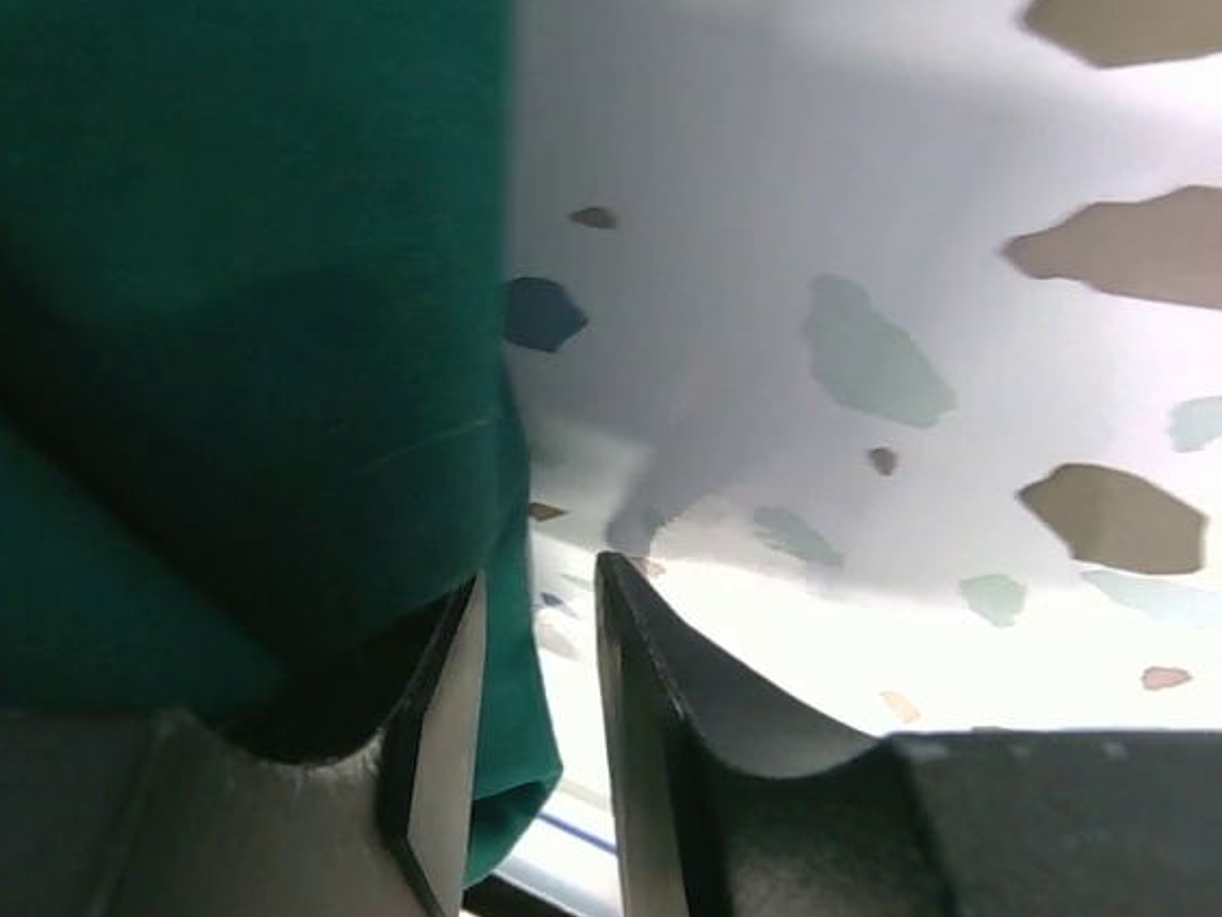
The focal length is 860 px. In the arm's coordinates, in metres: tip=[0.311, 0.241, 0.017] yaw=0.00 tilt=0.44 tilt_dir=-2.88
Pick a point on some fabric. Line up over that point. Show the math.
Fabric: pixel (170, 183)
Going straight down, the gripper lands at: (561, 524)
Offset right in the image ≈ -0.033 m
Offset up in the image ≈ 0.080 m
Image right, in the arm's axes = (cos(yaw), sin(yaw)) = (cos(0.00), sin(0.00)) = (1.000, 0.000)
Image up, in the arm's axes = (-sin(yaw), cos(yaw)) = (0.000, 1.000)
Move = offset right × image right + offset up × image up = -0.033 × (1.000, 0.000) + 0.080 × (0.000, 1.000) = (-0.033, 0.080) m
New position = tip + move = (0.311, 0.241) + (-0.033, 0.080) = (0.278, 0.321) m
Length of the move = √((-0.033)² + 0.080²) = 0.087 m
Lined up already (within 0.02 m)? 0.087 ≥ 0.02, so no
